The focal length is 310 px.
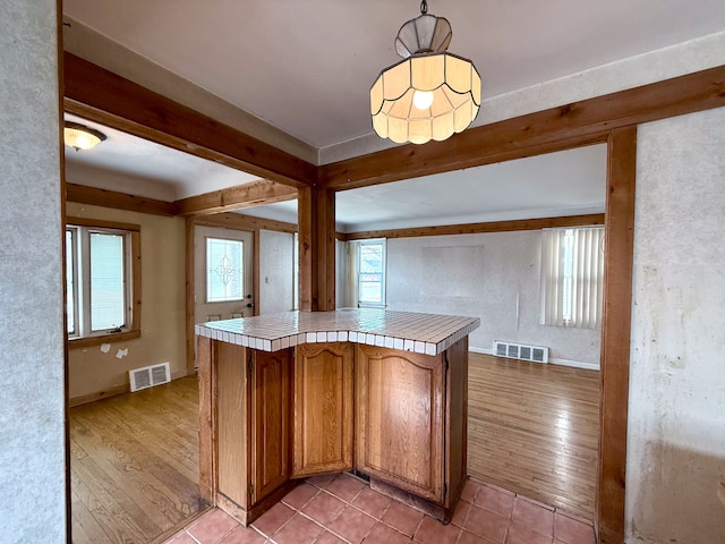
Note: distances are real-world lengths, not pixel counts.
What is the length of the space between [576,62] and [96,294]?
4300mm

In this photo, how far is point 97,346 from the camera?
10.3 feet

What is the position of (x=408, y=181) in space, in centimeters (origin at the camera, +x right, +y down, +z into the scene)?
(48, -94, 323)

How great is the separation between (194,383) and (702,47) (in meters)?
4.69

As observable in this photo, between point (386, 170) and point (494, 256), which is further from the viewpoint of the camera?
point (494, 256)

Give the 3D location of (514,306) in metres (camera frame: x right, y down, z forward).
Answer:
(2.35, 0.53, 4.77)

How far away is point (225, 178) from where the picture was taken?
10.3ft

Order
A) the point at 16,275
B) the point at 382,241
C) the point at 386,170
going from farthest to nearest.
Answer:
1. the point at 382,241
2. the point at 386,170
3. the point at 16,275

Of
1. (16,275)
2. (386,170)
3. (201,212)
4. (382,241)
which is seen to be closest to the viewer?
(16,275)

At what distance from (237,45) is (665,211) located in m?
2.03

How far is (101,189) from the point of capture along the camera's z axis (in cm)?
305

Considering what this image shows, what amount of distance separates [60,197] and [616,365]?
2.06 metres

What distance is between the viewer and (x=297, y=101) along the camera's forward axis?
71.6 inches

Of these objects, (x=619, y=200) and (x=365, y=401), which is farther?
(x=365, y=401)

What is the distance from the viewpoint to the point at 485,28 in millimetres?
1273

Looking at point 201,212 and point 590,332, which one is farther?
point 590,332

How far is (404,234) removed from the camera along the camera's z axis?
5738mm

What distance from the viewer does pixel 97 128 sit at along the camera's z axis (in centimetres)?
211

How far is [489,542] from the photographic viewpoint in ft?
5.01

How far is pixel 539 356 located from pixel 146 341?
5.19m

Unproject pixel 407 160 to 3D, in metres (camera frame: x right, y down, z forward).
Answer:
(0.30, -0.74, 2.06)

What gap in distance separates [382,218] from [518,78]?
3.89 metres

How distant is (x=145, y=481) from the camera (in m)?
1.97
